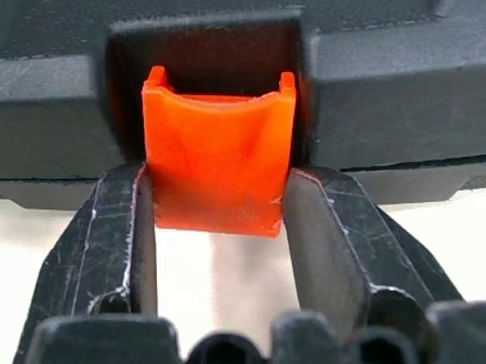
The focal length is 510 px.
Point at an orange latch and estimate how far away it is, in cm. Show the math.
Location: (217, 148)
Edge pixels: (146, 147), (289, 154)
Size in the image = √((289 - 146)² + (154 - 147)²) = 143 px
Real size ≈ 2.8 cm
Depth = focal length · real size / size in the image = 510 · 2.8 / 143 = 10.0 cm
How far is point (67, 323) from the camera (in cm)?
5.7
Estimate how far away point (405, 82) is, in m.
0.09
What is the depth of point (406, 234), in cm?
7.7
